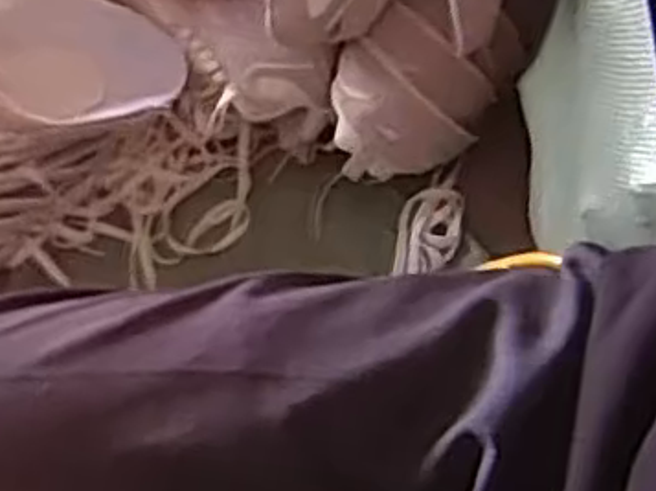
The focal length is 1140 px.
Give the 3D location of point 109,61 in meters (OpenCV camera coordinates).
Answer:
(-0.193, -0.162, 0.992)

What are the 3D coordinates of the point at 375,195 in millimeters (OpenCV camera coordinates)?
(44, -46, 1060)

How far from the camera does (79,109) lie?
975 mm

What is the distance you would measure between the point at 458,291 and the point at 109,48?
1.922 feet

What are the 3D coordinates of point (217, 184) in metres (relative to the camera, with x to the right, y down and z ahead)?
(-0.102, -0.056, 1.056)

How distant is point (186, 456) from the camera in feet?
1.420

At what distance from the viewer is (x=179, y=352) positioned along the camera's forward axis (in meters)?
0.444

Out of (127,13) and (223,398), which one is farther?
(127,13)

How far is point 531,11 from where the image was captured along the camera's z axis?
1066 millimetres

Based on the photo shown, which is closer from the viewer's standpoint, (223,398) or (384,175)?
(223,398)

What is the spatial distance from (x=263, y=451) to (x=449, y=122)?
60.4 centimetres

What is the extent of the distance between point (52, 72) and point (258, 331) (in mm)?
591

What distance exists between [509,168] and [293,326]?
2.025ft

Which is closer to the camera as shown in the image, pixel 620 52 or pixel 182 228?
pixel 620 52

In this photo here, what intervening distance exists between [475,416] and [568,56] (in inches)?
15.80

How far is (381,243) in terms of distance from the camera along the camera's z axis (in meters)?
1.064

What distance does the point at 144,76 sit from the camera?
3.271 feet

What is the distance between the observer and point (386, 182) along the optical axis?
1.051m

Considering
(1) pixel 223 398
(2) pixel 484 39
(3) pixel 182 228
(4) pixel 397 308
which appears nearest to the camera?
(1) pixel 223 398

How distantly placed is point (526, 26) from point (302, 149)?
0.242 meters

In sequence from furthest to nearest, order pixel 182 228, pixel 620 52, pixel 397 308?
pixel 182 228, pixel 620 52, pixel 397 308

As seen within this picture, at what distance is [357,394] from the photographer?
17.60 inches

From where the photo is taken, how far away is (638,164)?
689 millimetres
